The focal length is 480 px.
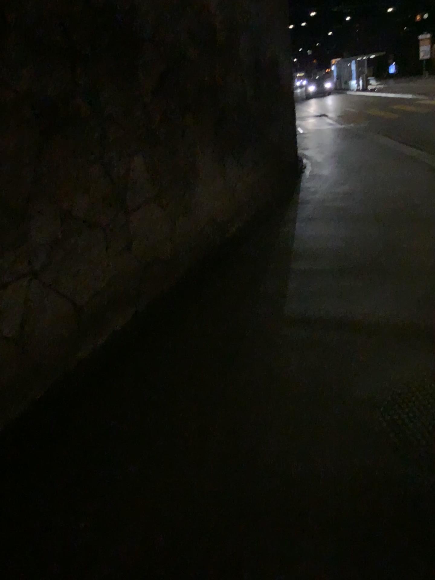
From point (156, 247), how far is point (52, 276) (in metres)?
1.16

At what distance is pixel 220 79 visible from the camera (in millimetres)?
4664

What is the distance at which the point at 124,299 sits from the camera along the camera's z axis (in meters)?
3.37

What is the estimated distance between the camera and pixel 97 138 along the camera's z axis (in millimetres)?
3023

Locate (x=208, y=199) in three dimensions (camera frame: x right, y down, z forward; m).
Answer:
(-0.08, -0.81, 4.61)

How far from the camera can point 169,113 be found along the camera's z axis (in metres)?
3.90

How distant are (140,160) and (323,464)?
2.43 metres

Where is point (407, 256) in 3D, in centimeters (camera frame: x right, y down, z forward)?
(159, -23, 402)

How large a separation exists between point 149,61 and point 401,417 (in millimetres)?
2933

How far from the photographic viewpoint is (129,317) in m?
3.44

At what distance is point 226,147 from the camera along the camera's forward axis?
4926mm

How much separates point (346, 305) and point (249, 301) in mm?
691

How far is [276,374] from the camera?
261 cm

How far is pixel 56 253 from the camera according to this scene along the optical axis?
8.96 ft

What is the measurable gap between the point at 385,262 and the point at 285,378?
183cm

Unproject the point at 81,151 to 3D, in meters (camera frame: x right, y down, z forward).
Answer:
(-0.81, -0.79, 2.89)

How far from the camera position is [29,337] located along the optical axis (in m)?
2.55

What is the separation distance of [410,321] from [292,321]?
72 centimetres
